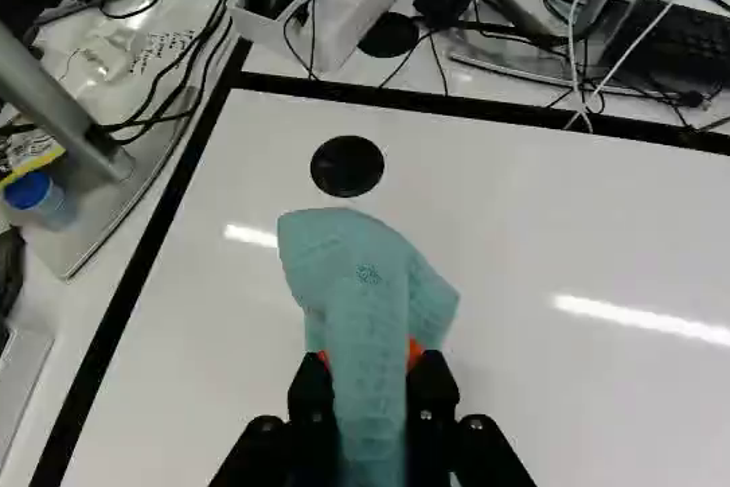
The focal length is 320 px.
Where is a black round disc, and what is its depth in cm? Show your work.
Location: (348, 163)
Edges: (311, 166), (383, 166)
Apparent span = 383 - 311 = 72 px
Actual span ≈ 8.8 cm
Depth = focal length * actual span / apparent span = 320 * 8.8 / 72 = 39.1 cm
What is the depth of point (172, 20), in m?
0.548
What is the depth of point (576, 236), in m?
0.344
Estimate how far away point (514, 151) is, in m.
0.381
